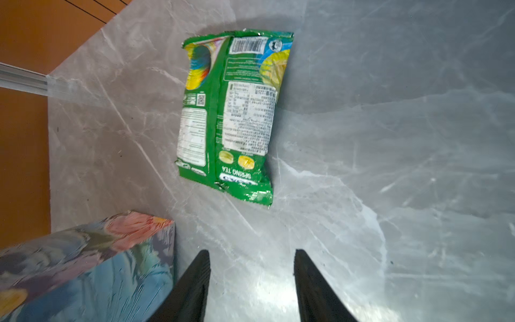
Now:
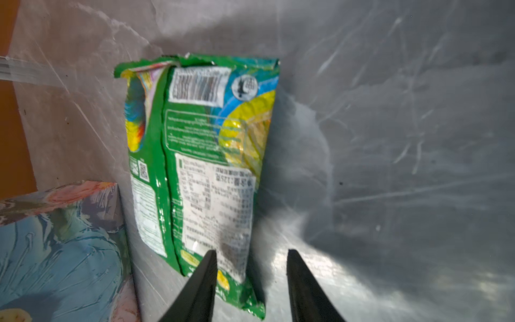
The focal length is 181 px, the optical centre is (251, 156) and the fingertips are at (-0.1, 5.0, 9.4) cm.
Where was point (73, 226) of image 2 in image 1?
[147, 261]
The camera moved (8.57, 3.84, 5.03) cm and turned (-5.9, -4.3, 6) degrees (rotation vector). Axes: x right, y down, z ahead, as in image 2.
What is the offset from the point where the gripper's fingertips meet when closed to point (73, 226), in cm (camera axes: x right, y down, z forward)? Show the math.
Match in image 1: (147, 261)
Lens distortion: small
Without the rotation = (147, 261) rotated by (5.9, 4.3, -6) degrees = (179, 243)
Disparity in x = 179 - 73 = 106 px
Pixels from centre = 179 - 251 = -72 px
Depth = (focal length · move right - pixels from centre · move ahead) / disparity = (181 · 8.57 - (-72) · 5.03) / 106 = (1551.17 - (-362.16)) / 106 = 1913.33 / 106 = 18.1 cm
Right of the camera ≈ -17.8 cm
Down from the camera ≈ 6.6 cm
Offset = (right, down, depth) - fingertips = (-17.8, 6.6, 18.1) - (-0.1, 5.0, 9.4) = (-17.7, 1.6, 8.7) cm
Is that point where the fingertips would close? no
